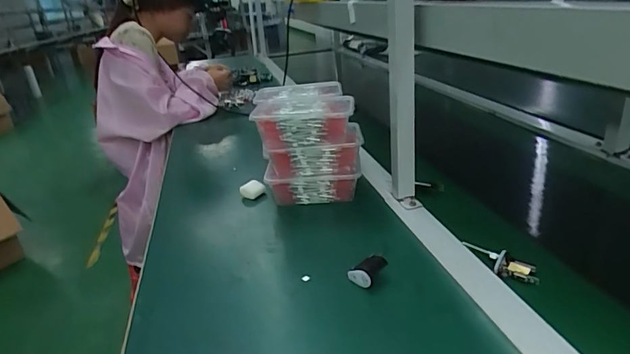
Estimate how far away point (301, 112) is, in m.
0.72
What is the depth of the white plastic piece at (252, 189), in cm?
78.4
